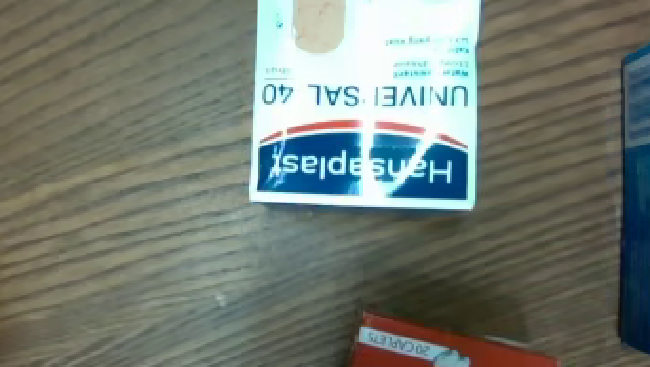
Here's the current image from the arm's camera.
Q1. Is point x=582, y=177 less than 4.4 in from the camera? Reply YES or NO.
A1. NO

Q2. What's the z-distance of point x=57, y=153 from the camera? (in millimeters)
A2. Approximately 260 mm.

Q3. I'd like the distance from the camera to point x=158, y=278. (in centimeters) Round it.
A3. It's about 26 cm away.

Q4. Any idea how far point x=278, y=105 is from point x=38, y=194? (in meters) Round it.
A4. It's about 0.12 m.

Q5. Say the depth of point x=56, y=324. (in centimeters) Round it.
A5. Point x=56, y=324 sits about 26 cm away.

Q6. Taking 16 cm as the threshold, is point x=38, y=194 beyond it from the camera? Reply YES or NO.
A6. YES

